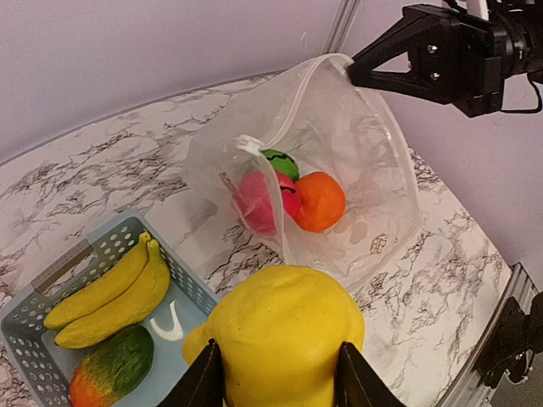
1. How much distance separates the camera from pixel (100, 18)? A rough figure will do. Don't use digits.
Thirty-two centimetres.
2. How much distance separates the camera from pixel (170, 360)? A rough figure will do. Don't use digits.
Twenty-eight centimetres.
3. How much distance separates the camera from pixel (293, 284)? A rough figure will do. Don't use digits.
Ten centimetres.
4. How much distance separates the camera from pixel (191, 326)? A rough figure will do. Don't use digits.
Thirty-one centimetres.
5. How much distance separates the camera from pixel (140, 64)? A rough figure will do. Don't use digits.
Forty-four centimetres.
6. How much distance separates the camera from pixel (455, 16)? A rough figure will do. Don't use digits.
Fourteen centimetres.
